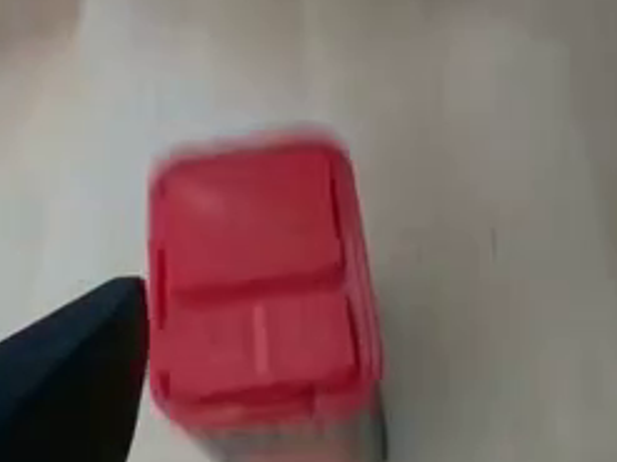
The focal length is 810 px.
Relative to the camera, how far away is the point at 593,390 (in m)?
0.231

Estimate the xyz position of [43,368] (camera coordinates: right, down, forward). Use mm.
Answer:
(-25, 13, 78)

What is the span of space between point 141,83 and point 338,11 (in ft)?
0.263

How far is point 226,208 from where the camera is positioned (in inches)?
7.04

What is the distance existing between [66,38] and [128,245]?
10.0 centimetres

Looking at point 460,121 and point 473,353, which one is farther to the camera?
point 460,121

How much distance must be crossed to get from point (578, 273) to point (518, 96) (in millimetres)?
69

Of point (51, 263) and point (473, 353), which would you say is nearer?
point (473, 353)

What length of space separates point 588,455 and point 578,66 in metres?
0.135

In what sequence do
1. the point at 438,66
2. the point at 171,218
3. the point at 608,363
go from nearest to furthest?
the point at 171,218 < the point at 608,363 < the point at 438,66

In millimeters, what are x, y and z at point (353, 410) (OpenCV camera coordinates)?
(9, 36, 164)

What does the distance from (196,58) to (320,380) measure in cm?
17.7

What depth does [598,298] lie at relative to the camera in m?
0.243

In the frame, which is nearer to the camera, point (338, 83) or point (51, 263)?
point (51, 263)

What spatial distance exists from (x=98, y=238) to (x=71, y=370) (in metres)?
0.196

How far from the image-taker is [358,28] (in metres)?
0.302

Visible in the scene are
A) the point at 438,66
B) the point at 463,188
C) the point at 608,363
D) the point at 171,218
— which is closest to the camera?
the point at 171,218

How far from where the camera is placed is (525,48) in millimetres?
290

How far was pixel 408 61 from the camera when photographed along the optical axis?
29.2 cm

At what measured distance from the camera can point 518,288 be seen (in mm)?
248

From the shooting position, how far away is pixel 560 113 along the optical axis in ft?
0.902

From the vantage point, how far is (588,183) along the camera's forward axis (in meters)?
0.262

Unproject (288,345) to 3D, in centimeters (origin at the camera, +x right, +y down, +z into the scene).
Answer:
(-0.4, 2.3, 16.3)
